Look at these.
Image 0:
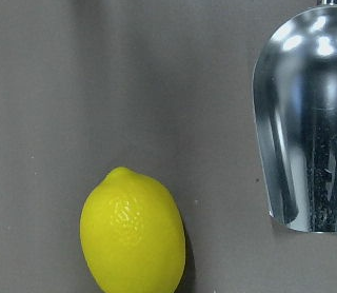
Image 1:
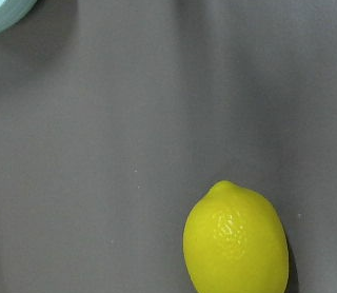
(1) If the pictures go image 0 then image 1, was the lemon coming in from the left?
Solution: yes
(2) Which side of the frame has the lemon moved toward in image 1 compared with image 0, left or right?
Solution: right
